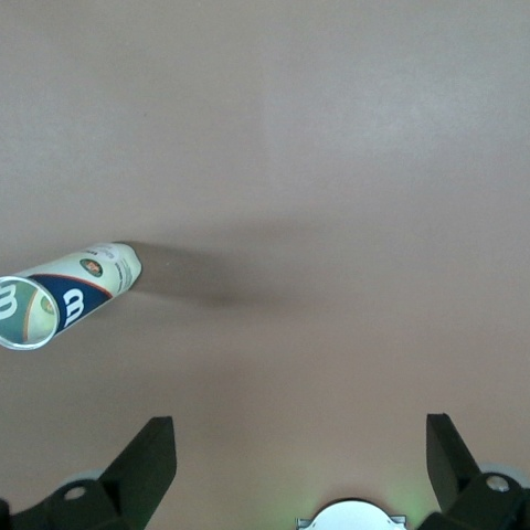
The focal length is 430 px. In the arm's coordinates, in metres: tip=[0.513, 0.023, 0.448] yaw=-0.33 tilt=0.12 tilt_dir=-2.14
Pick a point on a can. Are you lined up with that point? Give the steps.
Can: pixel (56, 296)
Where the gripper would land: (327, 235)
Gap right in the image ≈ -0.263 m
Gap up in the image ≈ -0.026 m
Image right, in the arm's axes = (cos(yaw), sin(yaw)) = (cos(-0.33), sin(-0.33)) = (0.946, -0.324)
Image up, in the arm's axes = (-sin(yaw), cos(yaw)) = (0.324, 0.946)
Move = gap right × image right + gap up × image up = -0.263 × (0.946, -0.324) + (-0.026) × (0.324, 0.946) = (-0.257, 0.061) m
Goal = tip + move = (0.513, 0.023) + (-0.257, 0.061) = (0.256, 0.084) m
Distance to move = √((-0.257)² + 0.061²) = 0.264 m
Lined up (within 0.02 m)? 0.264 ≥ 0.02, so no
